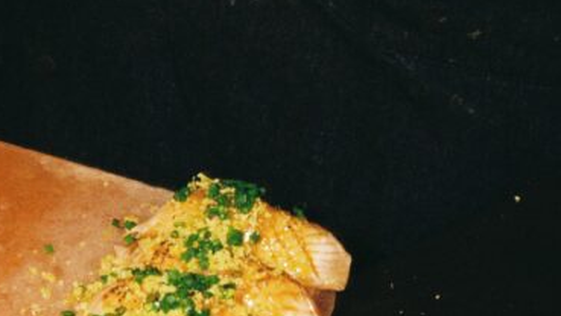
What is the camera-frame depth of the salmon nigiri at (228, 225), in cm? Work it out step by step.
Edges: (134, 229), (350, 268)
Actual size across the view ≈ 9.1 cm
Size in pixels = √((350 − 134)² + (268 − 229)²) = 219 px
Focal length ≈ 1910 px
Distance from the camera = focal length × actual size ÷ size in pixels = 1910 × 9.1 ÷ 219 = 79.4 cm
